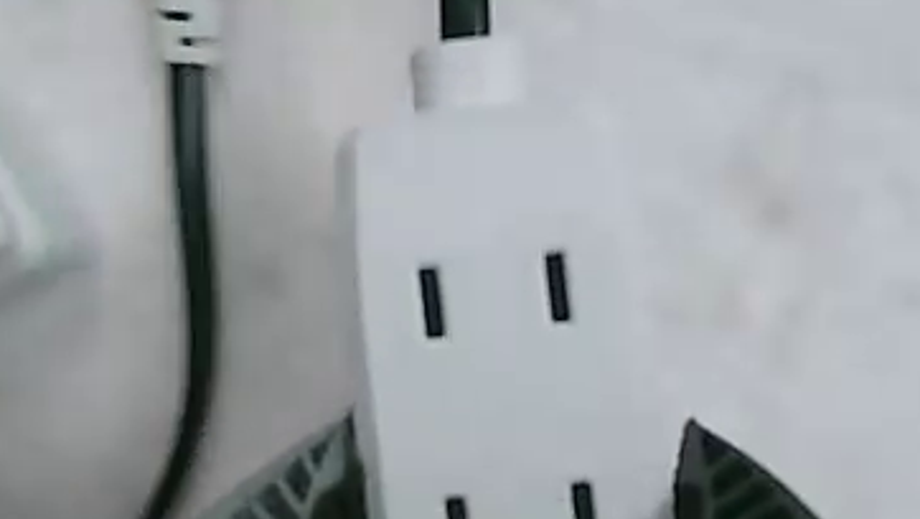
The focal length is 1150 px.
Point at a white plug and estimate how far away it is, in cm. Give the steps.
Position in the image: (517, 451)
Edge pixels: (360, 342), (630, 309)
Apparent size = √((630 − 360)² + (342 − 309)²) = 272 px
Real size ≈ 2.5 cm
Distance from the camera = focal length × real size ÷ apparent size = 1150 × 2.5 ÷ 272 = 10.6 cm
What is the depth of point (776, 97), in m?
0.167
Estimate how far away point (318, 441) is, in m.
0.116
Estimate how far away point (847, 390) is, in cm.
17.0
